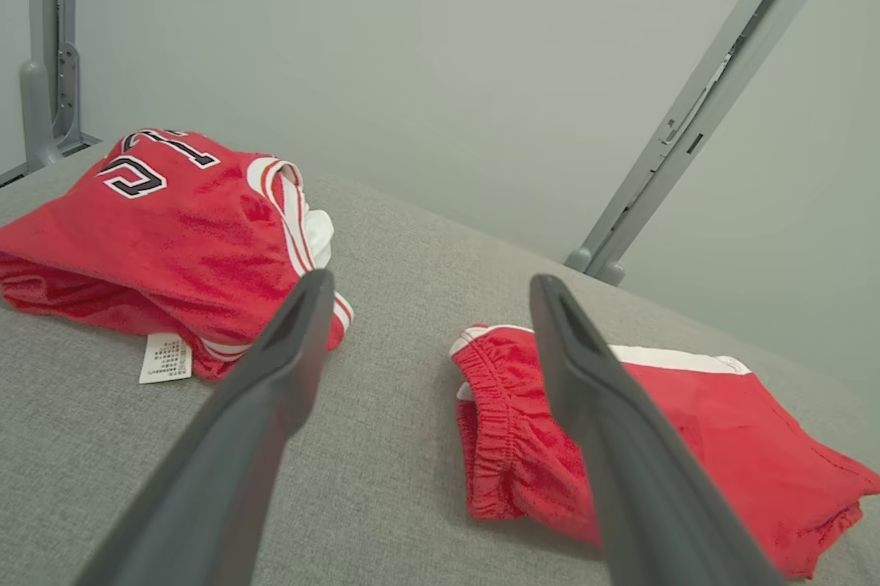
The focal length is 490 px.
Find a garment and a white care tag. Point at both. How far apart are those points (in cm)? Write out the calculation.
Garment: pixel (172, 246), depth: about 24.9 cm
White care tag: pixel (168, 355), depth: about 26.1 cm
Gap in the image plane: about 5.8 cm
Depth gap = 26.1 - 24.9 = 1.2 cm
Straight-line distance = sqrt(gap in the image plane^2 + depth gap^2) = sqrt(5.8^2 + 1.2^2) = 5.9 cm
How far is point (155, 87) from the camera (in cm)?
86.1
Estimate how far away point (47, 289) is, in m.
0.251
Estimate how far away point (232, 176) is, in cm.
28.1
